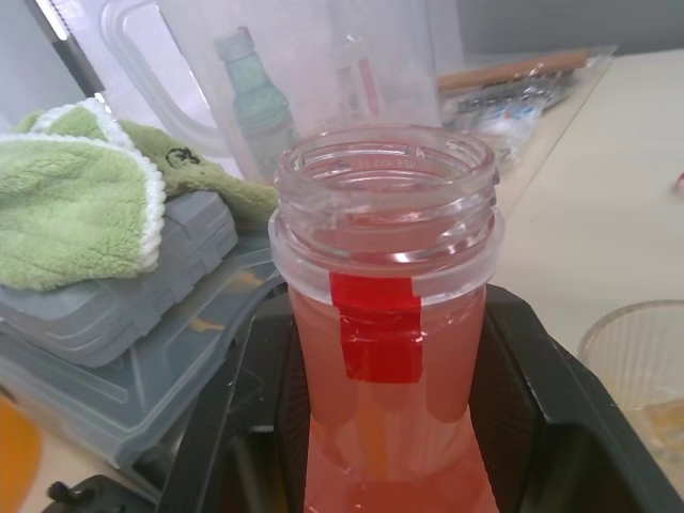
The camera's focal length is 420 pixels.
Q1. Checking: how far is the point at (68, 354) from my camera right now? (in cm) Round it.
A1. ~21 cm.

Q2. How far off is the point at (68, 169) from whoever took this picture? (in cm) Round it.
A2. ~21 cm.

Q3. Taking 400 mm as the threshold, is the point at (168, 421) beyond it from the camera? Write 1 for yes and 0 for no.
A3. 0

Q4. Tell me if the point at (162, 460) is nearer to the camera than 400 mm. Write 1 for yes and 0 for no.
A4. 1

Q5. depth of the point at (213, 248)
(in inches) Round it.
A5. ~10 in.

